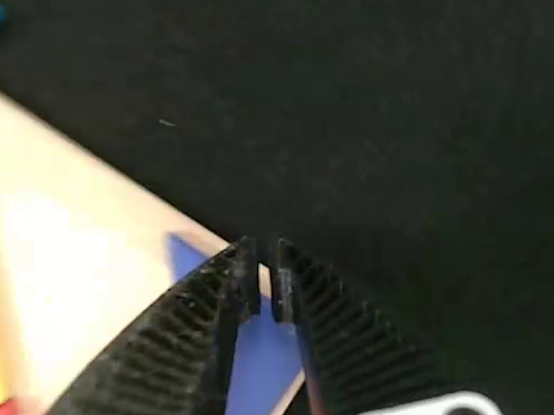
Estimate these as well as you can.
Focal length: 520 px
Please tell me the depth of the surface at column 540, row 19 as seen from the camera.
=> approx. 6 inches
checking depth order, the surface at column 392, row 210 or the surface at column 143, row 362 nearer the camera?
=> the surface at column 143, row 362
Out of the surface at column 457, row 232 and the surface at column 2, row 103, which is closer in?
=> the surface at column 2, row 103
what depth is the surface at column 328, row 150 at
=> approx. 6 inches
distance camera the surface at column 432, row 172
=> approx. 6 inches
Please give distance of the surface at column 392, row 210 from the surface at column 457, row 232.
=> approx. 1 inch
